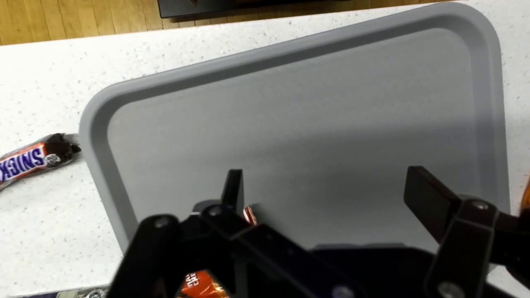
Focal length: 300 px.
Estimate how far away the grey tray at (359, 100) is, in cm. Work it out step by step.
True span ≈ 40.9 cm
Edge pixels: (106, 208), (503, 109)
Span in pixels = √((503 − 106)² + (208 − 109)²) = 409 px
Depth = focal length × true span / span in pixels = 300 × 40.9 / 409 = 30.0 cm
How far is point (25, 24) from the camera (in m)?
1.11
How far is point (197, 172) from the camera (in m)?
0.32
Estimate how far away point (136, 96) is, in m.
0.29
